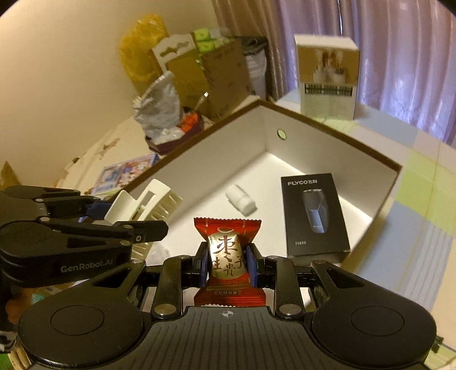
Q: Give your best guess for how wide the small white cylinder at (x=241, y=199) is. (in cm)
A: approximately 2.8 centimeters
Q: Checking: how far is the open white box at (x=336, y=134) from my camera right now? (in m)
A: approximately 0.230 meters
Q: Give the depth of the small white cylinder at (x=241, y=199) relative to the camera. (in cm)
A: approximately 30.7 centimeters
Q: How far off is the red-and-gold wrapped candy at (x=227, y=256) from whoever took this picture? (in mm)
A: approximately 114 millimeters
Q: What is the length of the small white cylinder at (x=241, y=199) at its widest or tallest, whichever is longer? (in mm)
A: approximately 55 millimeters
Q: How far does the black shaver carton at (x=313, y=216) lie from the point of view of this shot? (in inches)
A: approximately 9.3 inches
